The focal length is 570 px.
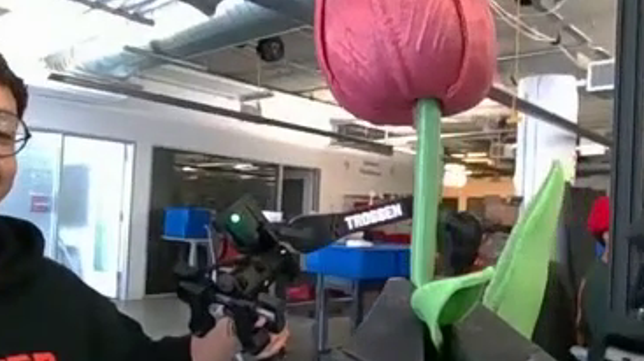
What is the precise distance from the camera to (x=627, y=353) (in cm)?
40.5

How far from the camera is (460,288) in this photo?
87 mm

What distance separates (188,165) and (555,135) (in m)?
3.37

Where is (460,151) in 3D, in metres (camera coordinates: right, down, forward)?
(1.200, -0.248, 4.857)

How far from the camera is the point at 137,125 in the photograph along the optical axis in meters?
5.61

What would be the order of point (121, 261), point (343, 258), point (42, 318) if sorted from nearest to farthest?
point (42, 318) → point (343, 258) → point (121, 261)

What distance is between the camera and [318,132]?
559.0cm

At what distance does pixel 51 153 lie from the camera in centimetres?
551.3

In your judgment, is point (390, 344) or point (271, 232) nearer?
point (390, 344)

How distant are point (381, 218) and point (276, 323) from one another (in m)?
0.22

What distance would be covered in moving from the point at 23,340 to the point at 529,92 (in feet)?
15.13

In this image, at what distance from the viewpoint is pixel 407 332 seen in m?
0.08

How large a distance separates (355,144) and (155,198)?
1995 millimetres

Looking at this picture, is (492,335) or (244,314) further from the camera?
(244,314)

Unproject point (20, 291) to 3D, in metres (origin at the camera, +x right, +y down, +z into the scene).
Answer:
(-0.365, 0.136, 0.701)

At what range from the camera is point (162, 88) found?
558.0 cm

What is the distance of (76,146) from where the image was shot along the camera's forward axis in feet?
18.38
